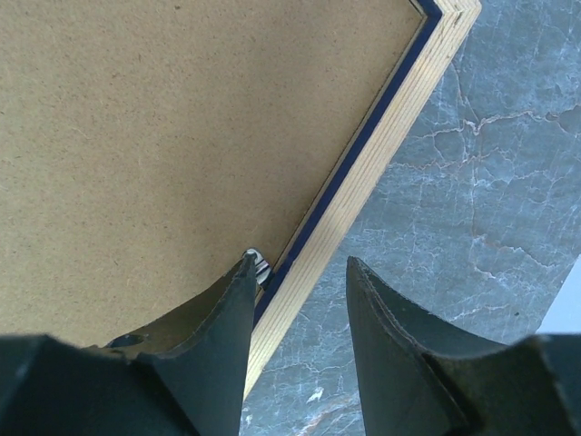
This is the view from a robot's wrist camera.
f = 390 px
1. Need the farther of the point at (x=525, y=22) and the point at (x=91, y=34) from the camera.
The point at (x=525, y=22).
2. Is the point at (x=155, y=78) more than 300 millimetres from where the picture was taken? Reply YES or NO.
NO.
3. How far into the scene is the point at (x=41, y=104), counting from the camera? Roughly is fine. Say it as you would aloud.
One hundred thirteen millimetres.
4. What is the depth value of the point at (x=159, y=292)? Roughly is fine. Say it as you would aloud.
One hundred forty-eight millimetres.
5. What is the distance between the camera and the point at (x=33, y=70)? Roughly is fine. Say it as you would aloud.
One hundred ten millimetres.
